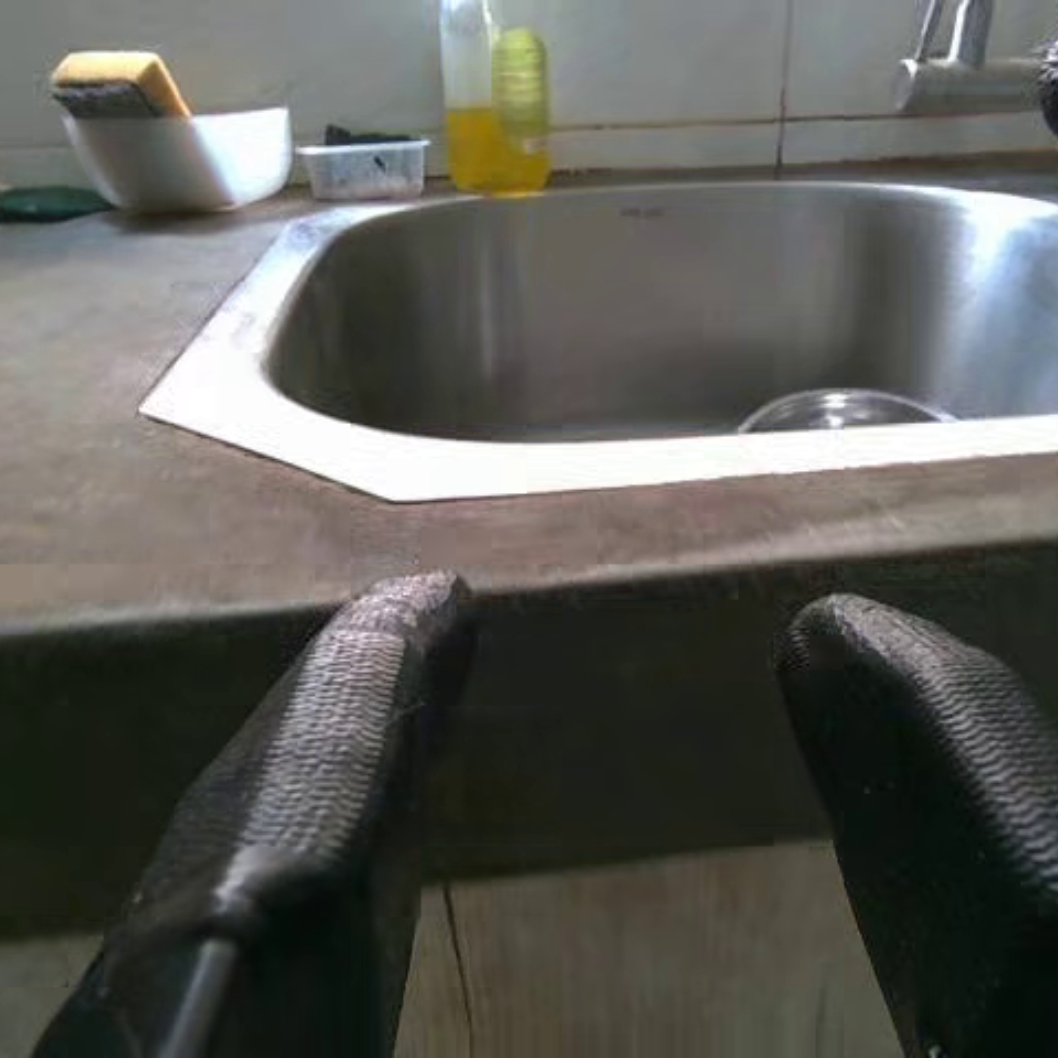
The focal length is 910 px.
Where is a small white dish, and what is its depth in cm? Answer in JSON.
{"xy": [197, 164], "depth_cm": 53.3}
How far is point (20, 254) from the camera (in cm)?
47.0
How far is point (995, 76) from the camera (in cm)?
57.2
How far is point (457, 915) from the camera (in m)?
0.23
